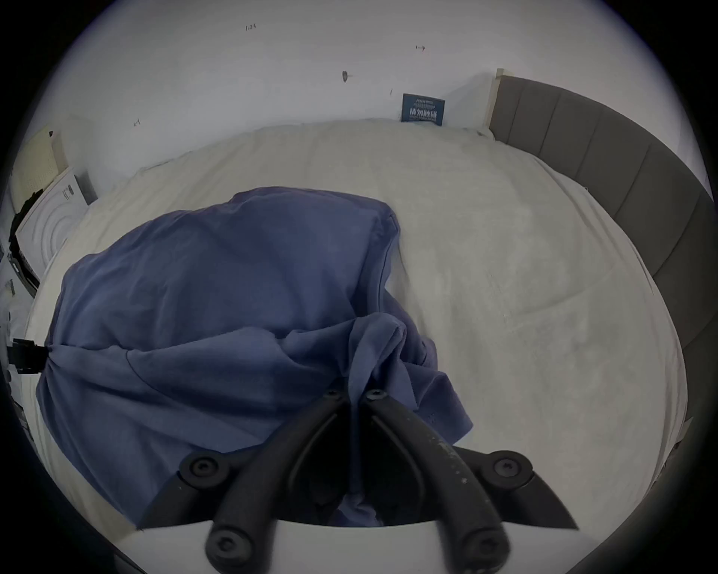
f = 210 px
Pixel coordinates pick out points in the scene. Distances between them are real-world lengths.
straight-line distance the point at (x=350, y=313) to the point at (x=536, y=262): 190 mm
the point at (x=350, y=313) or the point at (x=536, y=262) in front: the point at (x=350, y=313)
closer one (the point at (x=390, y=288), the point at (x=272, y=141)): the point at (x=390, y=288)
